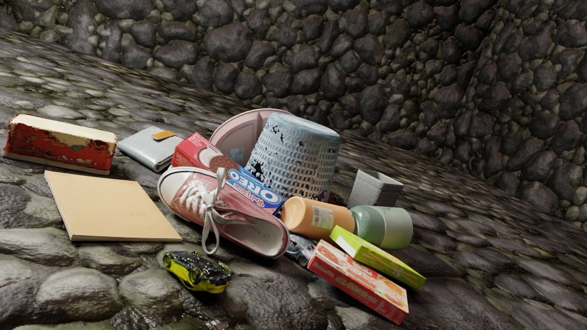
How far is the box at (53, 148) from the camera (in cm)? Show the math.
Opposite edges: (7, 134), (113, 157)
Real span ≈ 19.2 cm
Span in the image = √((113 - 7)² + (157 - 134)²) = 108 px
Focal length ≈ 420 px
Depth = focal length · real span / span in the image = 420 · 19.2 / 108 = 74.7 cm
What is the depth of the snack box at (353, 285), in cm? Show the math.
Opposite edges: (313, 251), (409, 311)
Real span ≈ 16.6 cm
Span in the image = √((409 - 313)² + (311 - 251)²) = 113 px
Depth = focal length · real span / span in the image = 420 · 16.6 / 113 = 61.7 cm
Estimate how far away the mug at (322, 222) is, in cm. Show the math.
Opposite edges: (281, 212), (354, 229)
Real span ≈ 13.3 cm
Span in the image = √((354 - 281)² + (229 - 212)²) = 75 px
Depth = focal length · real span / span in the image = 420 · 13.3 / 75 = 74.5 cm
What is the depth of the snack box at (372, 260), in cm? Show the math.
Opposite edges: (331, 232), (424, 283)
Real span ≈ 17.8 cm
Span in the image = √((424 - 331)² + (283 - 232)²) = 106 px
Depth = focal length · real span / span in the image = 420 · 17.8 / 106 = 70.5 cm
